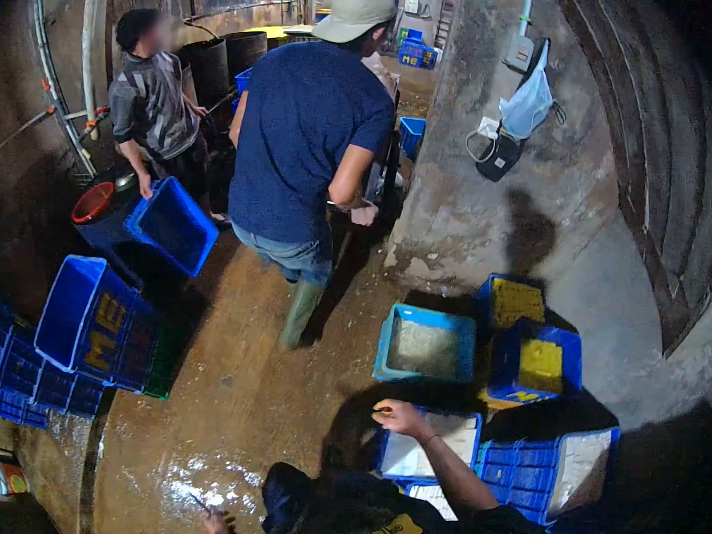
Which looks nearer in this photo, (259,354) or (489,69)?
(489,69)

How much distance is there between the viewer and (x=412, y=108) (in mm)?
3117

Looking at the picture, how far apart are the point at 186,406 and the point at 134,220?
0.979 m

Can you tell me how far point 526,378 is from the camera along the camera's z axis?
40.97 inches

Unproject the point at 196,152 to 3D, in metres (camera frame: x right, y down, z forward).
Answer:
(-0.854, -0.636, 1.224)

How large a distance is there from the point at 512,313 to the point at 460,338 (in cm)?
38.9

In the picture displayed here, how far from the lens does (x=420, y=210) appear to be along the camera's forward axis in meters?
1.294

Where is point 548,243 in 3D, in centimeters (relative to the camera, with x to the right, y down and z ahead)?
(104.6, -12.6, 121.9)

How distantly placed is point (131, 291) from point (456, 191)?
59.52 inches

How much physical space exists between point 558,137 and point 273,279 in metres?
1.699

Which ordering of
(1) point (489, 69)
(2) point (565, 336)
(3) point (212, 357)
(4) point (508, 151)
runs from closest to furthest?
1. (1) point (489, 69)
2. (4) point (508, 151)
3. (2) point (565, 336)
4. (3) point (212, 357)

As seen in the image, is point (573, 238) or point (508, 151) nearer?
point (508, 151)

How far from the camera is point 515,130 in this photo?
0.816m

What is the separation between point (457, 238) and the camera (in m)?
1.418

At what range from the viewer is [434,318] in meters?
1.413

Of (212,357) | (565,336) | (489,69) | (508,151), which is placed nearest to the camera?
(489,69)

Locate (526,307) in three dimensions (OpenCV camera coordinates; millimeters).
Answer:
(1054, 244, 1444)

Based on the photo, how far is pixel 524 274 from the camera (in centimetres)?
144.2

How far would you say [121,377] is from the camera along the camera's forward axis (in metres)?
0.801

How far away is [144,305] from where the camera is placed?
99.2 cm

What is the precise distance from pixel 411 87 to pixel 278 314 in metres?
4.624

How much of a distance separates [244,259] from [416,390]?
1329 mm
